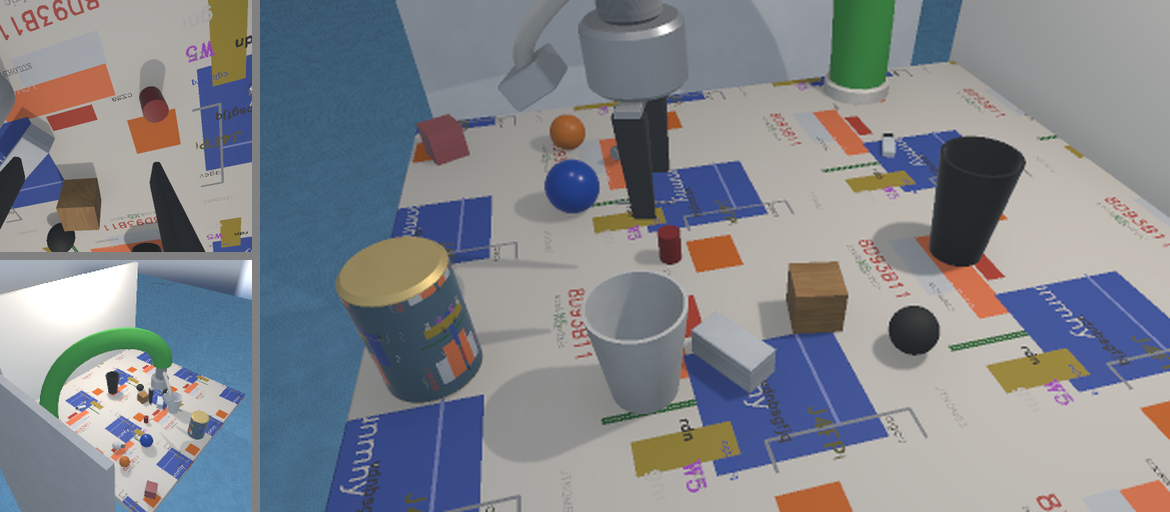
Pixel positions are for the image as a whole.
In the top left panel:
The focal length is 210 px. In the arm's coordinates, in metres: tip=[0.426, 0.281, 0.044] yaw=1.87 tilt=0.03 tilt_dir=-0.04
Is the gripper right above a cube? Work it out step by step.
Cube: at (79, 205)
Where the gripper would land: (100, 93)
Offset right in the image: about -0.019 m
Offset up in the image: about -0.116 m
Image right, in the arm's axes = (cos(yaw), sin(yaw)) = (cos(1.87), sin(1.87)) = (-0.295, 0.956)
Image up, in the arm's axes = (-sin(yaw), cos(yaw)) = (-0.956, -0.295)
Move = offset right * image right + offset up * image up = -0.019 * (-0.295, 0.956) + (-0.116) * (-0.956, -0.295) = (0.117, 0.016) m
Target = tip + move = (0.426, 0.281) + (0.117, 0.016) = (0.543, 0.297) m
Length of the move = sqrt(0.117^2 + 0.016^2) = 0.118 m
Lined up (within 0.02 m)? 0.118 >= 0.02, so no
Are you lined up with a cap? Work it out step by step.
Cap: at (153, 104)
Where the gripper would land: (100, 93)
Offset right in the image: about 0.046 m
Offset up in the image: about 0.006 m (as if seen from straight overhead; perspective puts the point's pixel below the landing spot)
Image right, in the arm's axes = (cos(yaw), sin(yaw)) = (cos(1.87), sin(1.87)) = (-0.295, 0.956)
Image up, in the arm's axes = (-sin(yaw), cos(yaw)) = (-0.956, -0.295)
Move = offset right * image right + offset up * image up = 0.046 * (-0.295, 0.956) + 0.006 * (-0.956, -0.295) = (-0.019, 0.042) m
Target = tip + move = (0.426, 0.281) + (-0.019, 0.042) = (0.407, 0.323) m
Length of the move = sqrt((-0.019)^2 + 0.042^2) = 0.046 m
Lined up (within 0.02 m)? 0.046 >= 0.02, so no
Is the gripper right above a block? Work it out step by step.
Block: at (30, 149)
Where the gripper would land: (100, 93)
Offset right in the image: about -0.066 m
Offset up in the image: about -0.051 m
Image right, in the arm's axes = (cos(yaw), sin(yaw)) = (cos(1.87), sin(1.87)) = (-0.295, 0.956)
Image up, in the arm's axes = (-sin(yaw), cos(yaw)) = (-0.956, -0.295)
Move = offset right * image right + offset up * image up = -0.066 * (-0.295, 0.956) + (-0.051) * (-0.956, -0.295) = (0.068, -0.048) m
Target = tip + move = (0.426, 0.281) + (0.068, -0.048) = (0.494, 0.233) m
Length of the move = sqrt(0.068^2 + (-0.048)^2) = 0.083 m
Lined up (within 0.02 m)? 0.083 >= 0.02, so no
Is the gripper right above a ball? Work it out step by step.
Ball: at (60, 239)
Where the gripper would land: (100, 93)
Offset right in the image: about -0.049 m
Offset up in the image: about -0.198 m
Image right, in the arm's axes = (cos(yaw), sin(yaw)) = (cos(1.87), sin(1.87)) = (-0.295, 0.956)
Image up, in the arm's axes = (-sin(yaw), cos(yaw)) = (-0.956, -0.295)
Move = offset right * image right + offset up * image up = -0.049 * (-0.295, 0.956) + (-0.198) * (-0.956, -0.295) = (0.204, 0.012) m
Target = tip + move = (0.426, 0.281) + (0.204, 0.012) = (0.630, 0.293) m
Length of the move = sqrt(0.204^2 + 0.012^2) = 0.204 m
Lined up (within 0.02 m)? 0.204 >= 0.02, so no
